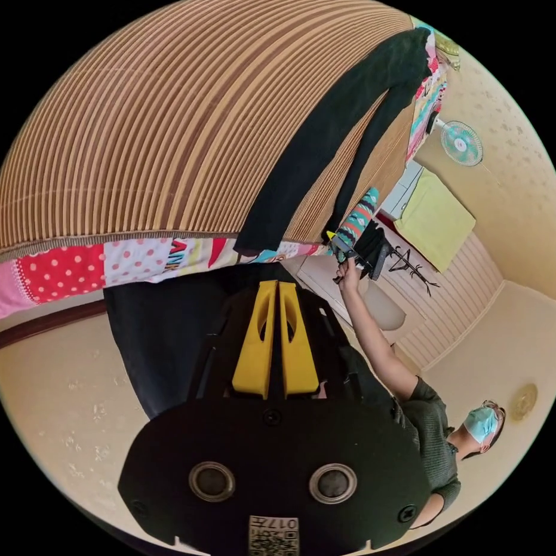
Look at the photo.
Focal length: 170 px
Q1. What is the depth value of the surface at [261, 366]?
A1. The surface at [261, 366] has a depth from the camera of 6.6 cm.

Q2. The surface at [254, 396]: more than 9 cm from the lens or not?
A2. no

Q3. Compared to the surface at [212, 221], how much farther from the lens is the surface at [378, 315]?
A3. Behind the surface at [212, 221], at a greater camera distance, sits the surface at [378, 315], by 185.1 cm.

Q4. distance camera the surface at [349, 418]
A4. The surface at [349, 418] is at a depth of 4.2 cm.

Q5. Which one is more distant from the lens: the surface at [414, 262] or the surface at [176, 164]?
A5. Comparing the surface at [414, 262] with the surface at [176, 164], the object at greater depth is the surface at [414, 262].

